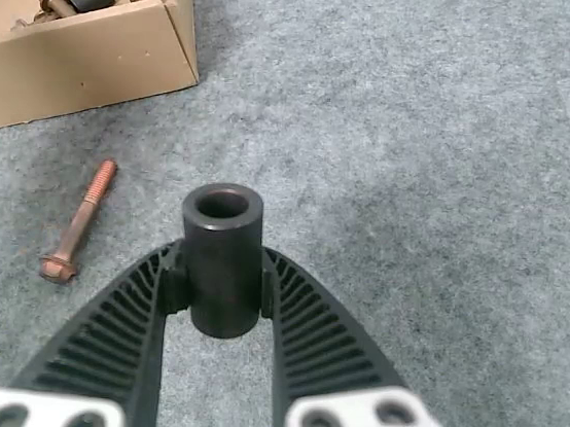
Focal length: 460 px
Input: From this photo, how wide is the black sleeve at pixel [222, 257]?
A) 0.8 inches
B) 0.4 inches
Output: A)
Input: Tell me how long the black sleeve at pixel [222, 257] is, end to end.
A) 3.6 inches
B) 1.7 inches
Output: B)
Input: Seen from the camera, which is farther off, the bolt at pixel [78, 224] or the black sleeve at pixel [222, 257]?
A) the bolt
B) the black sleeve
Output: A)
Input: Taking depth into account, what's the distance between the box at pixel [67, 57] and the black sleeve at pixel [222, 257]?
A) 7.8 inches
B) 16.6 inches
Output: A)
